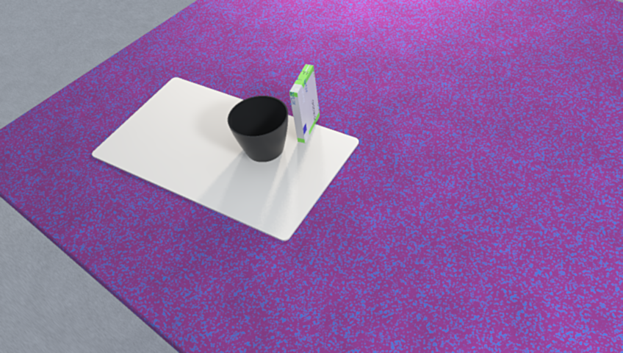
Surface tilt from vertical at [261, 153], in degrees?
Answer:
15 degrees.
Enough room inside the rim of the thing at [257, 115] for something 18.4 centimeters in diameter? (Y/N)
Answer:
N.
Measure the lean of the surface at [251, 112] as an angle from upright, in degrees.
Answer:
12 degrees.
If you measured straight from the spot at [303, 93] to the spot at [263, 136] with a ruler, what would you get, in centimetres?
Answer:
8.9 centimeters.
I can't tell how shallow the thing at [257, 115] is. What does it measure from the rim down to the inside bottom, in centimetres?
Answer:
6.6 centimeters.
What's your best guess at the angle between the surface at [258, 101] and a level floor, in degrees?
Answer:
82 degrees.
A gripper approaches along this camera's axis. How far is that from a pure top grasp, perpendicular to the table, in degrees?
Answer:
42 degrees.
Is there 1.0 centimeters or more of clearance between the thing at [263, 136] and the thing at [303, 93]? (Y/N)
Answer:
N.
